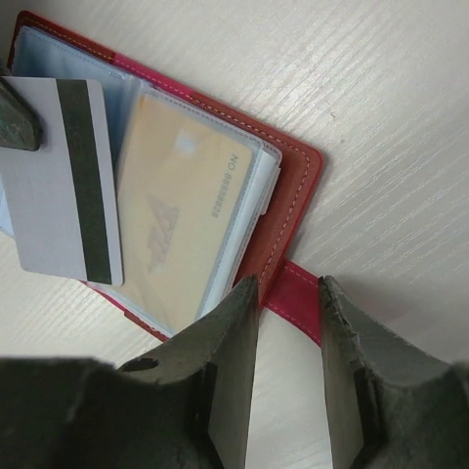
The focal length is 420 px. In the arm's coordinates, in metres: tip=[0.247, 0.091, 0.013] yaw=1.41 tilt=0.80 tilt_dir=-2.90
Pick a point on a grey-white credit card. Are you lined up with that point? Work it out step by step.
Grey-white credit card: at (60, 186)
Going straight down, the gripper lands at: (295, 278)
Gap right in the image ≈ -0.102 m
Gap up in the image ≈ 0.032 m
Image right, in the arm's axes = (cos(yaw), sin(yaw)) = (cos(1.41), sin(1.41)) = (0.160, 0.987)
Image up, in the arm's axes = (-sin(yaw), cos(yaw)) = (-0.987, 0.160)
Move = gap right × image right + gap up × image up = -0.102 × (0.160, 0.987) + 0.032 × (-0.987, 0.160) = (-0.048, -0.096) m
New position = tip + move = (0.247, 0.091) + (-0.048, -0.096) = (0.199, -0.005) m
Distance to move = √((-0.048)² + (-0.096)²) = 0.107 m
Lined up (within 0.02 m)? 0.107 ≥ 0.02, so no
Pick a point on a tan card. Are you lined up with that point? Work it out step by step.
Tan card: at (183, 161)
Going straight down, the gripper lands at: (295, 278)
Gap right in the image ≈ -0.042 m
Gap up in the image ≈ 0.043 m
Image right, in the arm's axes = (cos(yaw), sin(yaw)) = (cos(1.41), sin(1.41)) = (0.160, 0.987)
Image up, in the arm's axes = (-sin(yaw), cos(yaw)) = (-0.987, 0.160)
Move = gap right × image right + gap up × image up = -0.042 × (0.160, 0.987) + 0.043 × (-0.987, 0.160) = (-0.049, -0.035) m
New position = tip + move = (0.247, 0.091) + (-0.049, -0.035) = (0.198, 0.056) m
Distance to move = √((-0.049)² + (-0.035)²) = 0.060 m
Lined up (within 0.02 m)? 0.060 ≥ 0.02, so no
